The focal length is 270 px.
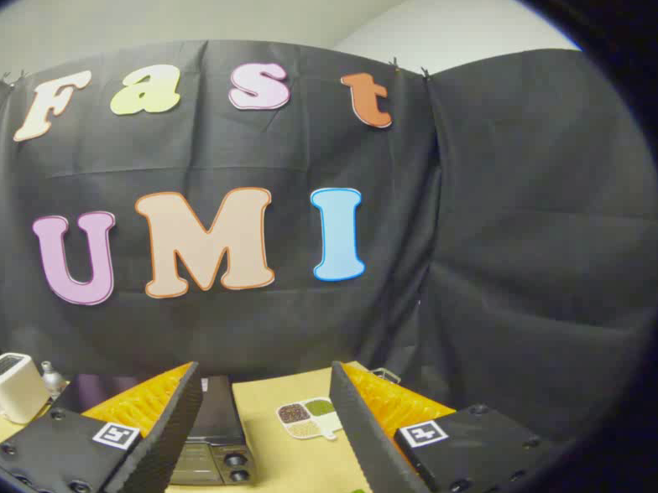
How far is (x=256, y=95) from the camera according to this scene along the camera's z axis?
713 mm

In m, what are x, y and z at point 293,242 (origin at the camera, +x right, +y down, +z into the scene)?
(-0.100, -0.012, 0.774)

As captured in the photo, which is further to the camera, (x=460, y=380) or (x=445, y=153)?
(x=445, y=153)

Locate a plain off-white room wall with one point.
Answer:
(200, 3)

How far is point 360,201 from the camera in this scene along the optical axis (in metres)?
0.854

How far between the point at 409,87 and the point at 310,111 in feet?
1.573

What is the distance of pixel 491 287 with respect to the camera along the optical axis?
0.721m

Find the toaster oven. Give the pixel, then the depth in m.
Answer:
(216,439), 0.265 m

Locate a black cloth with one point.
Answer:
[510, 238]

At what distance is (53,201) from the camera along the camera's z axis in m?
0.478

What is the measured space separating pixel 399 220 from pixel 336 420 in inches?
27.78

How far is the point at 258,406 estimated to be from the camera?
0.595 metres

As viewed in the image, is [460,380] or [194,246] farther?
[460,380]

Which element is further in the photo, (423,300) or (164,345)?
(423,300)

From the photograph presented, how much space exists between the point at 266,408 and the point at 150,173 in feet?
2.586

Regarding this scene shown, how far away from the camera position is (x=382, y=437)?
0.070 meters

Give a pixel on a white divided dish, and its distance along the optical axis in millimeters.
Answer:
[309, 418], 544 millimeters

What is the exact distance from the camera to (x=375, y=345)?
0.919 meters

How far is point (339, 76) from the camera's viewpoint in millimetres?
826

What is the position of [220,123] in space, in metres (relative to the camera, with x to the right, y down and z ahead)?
(-0.291, -0.412, 0.671)

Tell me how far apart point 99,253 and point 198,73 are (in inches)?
27.68

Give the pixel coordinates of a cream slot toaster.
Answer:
(11, 386)
